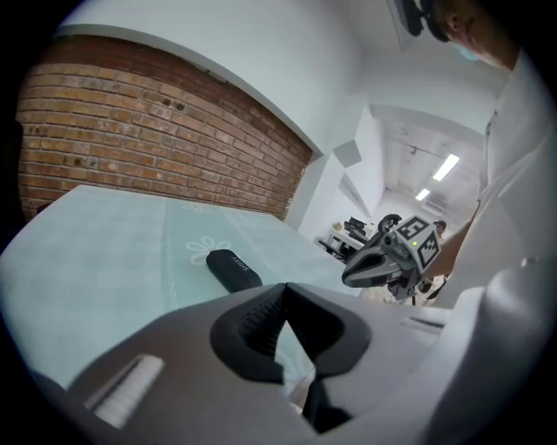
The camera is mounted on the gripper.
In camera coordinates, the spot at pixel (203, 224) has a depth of 18.3 in.
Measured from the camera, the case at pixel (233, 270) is 10.0 in away.
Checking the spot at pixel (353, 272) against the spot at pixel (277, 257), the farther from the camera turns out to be the spot at pixel (277, 257).
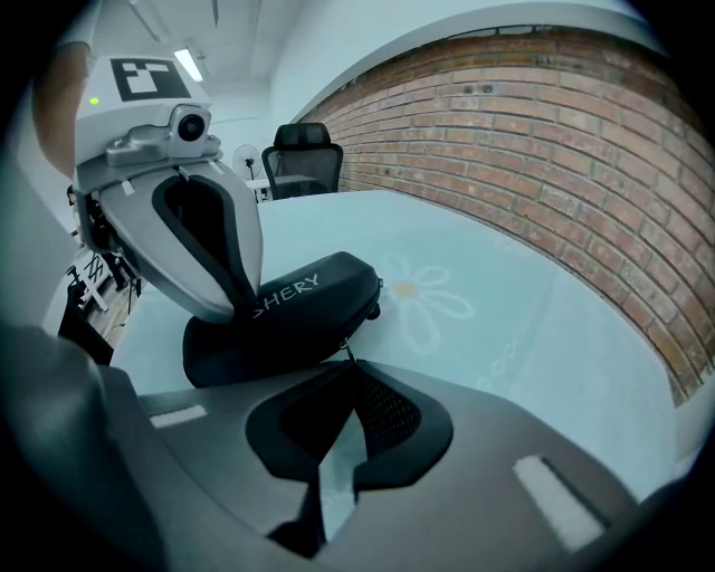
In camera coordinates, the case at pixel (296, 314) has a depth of 3.7 in.
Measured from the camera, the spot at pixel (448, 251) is 10.8 in away.
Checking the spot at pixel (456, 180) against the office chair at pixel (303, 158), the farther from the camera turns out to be the office chair at pixel (303, 158).
